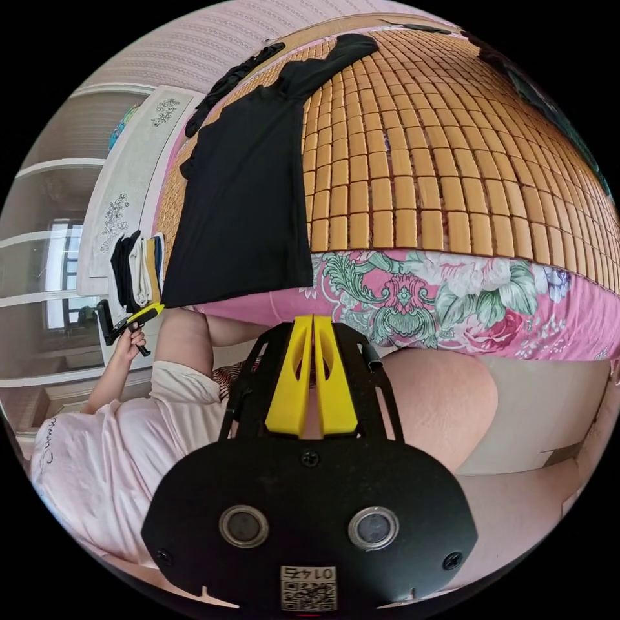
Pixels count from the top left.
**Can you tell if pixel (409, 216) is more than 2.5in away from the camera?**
yes

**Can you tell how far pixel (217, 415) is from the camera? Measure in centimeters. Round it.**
30cm or so.

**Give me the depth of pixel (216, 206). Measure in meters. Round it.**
I'd say 0.30m.

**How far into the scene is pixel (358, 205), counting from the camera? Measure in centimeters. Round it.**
Looks like 17cm.

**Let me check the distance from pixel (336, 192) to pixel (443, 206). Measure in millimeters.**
~117mm

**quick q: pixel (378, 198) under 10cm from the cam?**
no

